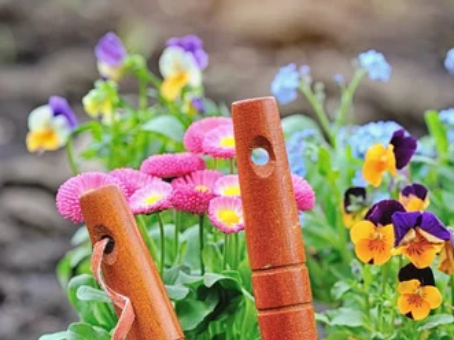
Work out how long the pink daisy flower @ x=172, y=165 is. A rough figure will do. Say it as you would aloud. four centimetres
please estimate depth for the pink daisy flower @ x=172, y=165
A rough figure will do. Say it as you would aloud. ninety-two centimetres
